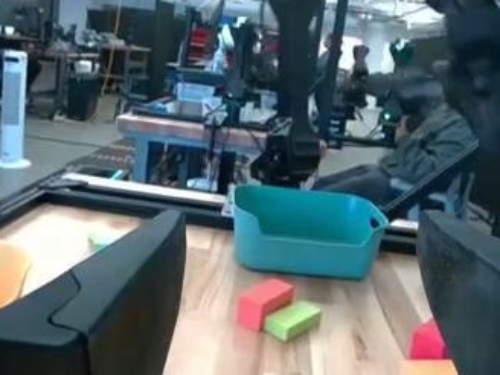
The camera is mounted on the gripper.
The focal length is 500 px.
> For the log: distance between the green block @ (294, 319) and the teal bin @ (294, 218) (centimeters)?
25.1 cm
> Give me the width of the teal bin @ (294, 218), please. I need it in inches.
7.3 in
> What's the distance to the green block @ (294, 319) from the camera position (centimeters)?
50.0 cm
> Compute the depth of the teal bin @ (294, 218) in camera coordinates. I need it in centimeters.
74.1 cm
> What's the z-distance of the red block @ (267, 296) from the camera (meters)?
0.511 m
